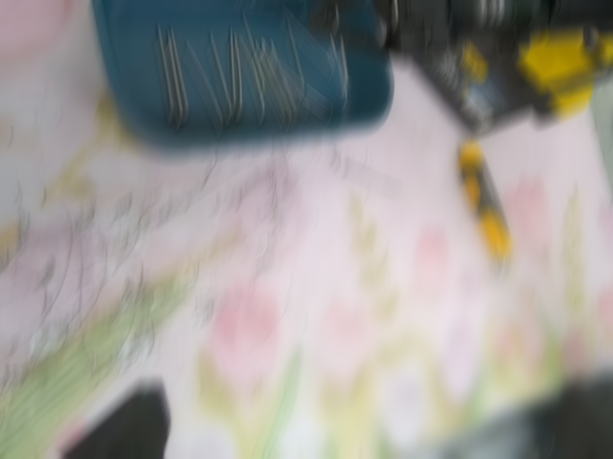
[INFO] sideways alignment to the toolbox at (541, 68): 18.5 cm right
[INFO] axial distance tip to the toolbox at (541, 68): 36.5 cm
